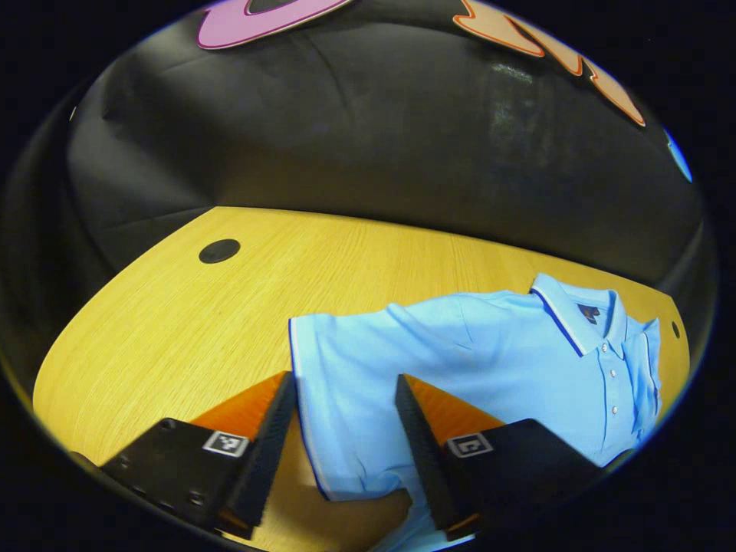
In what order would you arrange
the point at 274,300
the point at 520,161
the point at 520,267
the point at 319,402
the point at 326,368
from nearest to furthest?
the point at 319,402 → the point at 326,368 → the point at 274,300 → the point at 520,161 → the point at 520,267

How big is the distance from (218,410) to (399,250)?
9.03 inches

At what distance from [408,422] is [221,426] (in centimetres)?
8.7

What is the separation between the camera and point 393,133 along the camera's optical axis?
0.729 ft

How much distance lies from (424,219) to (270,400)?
28.1 centimetres

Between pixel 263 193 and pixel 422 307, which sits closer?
pixel 422 307

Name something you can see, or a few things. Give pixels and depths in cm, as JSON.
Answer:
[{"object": "yellow wooden table", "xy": [180, 322], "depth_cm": 15.3}, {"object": "light blue polo shirt", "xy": [510, 360], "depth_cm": 14.8}, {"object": "black round cap", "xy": [220, 251], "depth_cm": 23.8}]

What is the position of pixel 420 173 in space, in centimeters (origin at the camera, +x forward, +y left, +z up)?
(25.5, -6.2, 13.3)

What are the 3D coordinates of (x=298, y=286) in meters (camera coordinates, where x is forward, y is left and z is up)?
(0.202, 0.059, -0.010)

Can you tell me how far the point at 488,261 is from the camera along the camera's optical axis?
10.06 inches

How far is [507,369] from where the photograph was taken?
0.143 meters

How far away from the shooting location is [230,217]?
312mm

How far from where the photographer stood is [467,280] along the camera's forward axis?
0.223 metres

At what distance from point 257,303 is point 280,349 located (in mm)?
54

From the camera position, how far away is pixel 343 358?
14.7cm

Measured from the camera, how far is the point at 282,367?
0.137m

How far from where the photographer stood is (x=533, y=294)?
0.204 meters

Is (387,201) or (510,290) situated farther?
(387,201)
